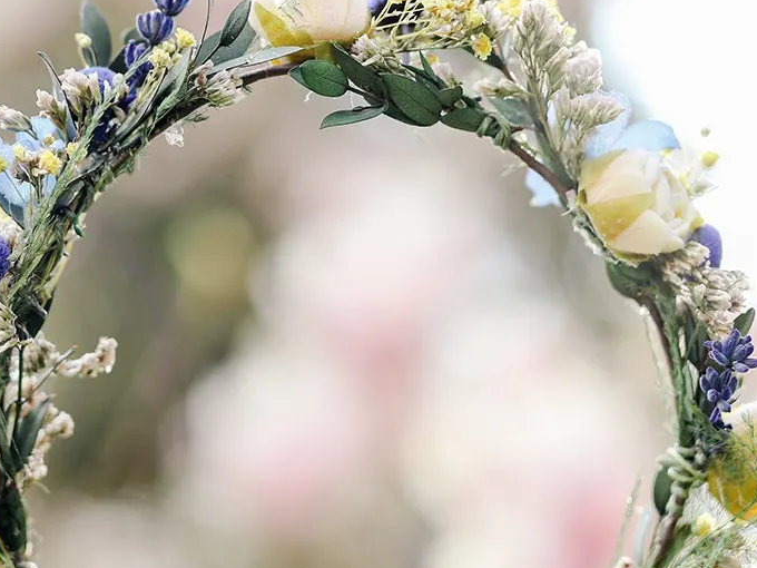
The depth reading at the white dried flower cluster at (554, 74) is forty-seven centimetres.
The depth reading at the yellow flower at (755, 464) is forty-seven centimetres.
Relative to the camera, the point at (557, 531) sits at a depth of seventy centimetres.
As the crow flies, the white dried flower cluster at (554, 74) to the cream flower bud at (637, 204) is four centimetres.
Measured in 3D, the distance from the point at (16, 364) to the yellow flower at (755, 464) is seventeen centimetres.
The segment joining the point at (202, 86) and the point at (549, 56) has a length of eight centimetres.
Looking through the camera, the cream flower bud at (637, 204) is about forty-six centimetres away.
